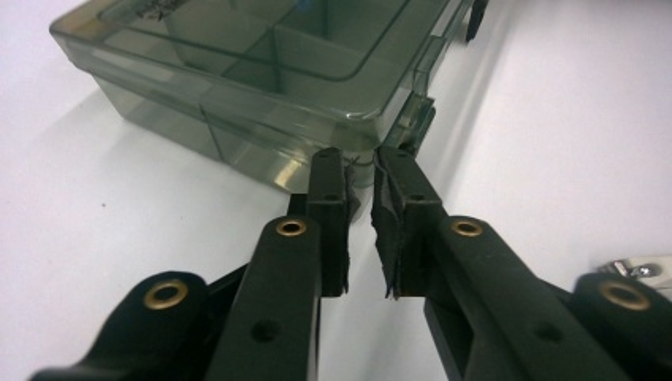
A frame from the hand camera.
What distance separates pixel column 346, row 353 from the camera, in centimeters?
11.5 centimeters
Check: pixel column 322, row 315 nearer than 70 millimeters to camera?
Nope
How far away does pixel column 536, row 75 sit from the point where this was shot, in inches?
7.8 inches
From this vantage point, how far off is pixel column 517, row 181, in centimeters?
15.6 centimeters
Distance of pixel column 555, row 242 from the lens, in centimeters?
14.0 centimeters
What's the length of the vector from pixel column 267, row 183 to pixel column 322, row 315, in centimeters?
5.9 centimeters
